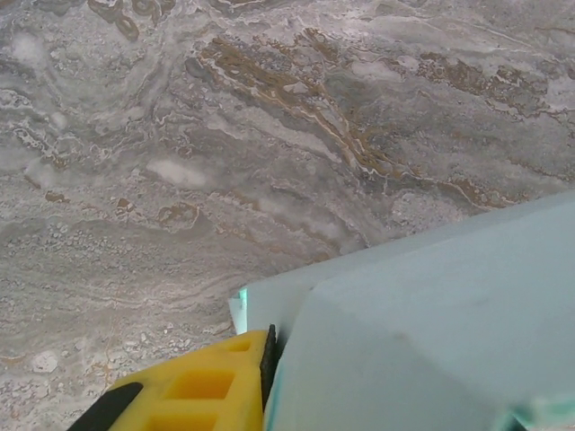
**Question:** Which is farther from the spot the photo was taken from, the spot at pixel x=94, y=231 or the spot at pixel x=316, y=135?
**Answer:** The spot at pixel x=316, y=135.

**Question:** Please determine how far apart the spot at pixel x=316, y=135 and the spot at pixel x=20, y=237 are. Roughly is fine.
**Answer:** 18 centimeters.

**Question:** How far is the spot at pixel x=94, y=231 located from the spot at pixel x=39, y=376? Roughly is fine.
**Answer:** 7 centimeters.

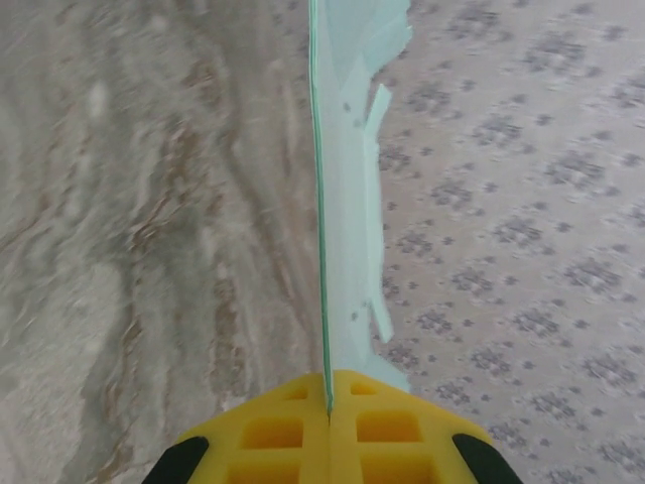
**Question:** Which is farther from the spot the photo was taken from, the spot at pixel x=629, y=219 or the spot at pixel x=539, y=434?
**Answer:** The spot at pixel x=539, y=434.

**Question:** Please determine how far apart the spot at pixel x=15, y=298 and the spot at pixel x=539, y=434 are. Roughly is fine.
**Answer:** 60 centimeters.

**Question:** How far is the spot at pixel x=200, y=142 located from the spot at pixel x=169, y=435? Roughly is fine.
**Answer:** 28 centimeters.

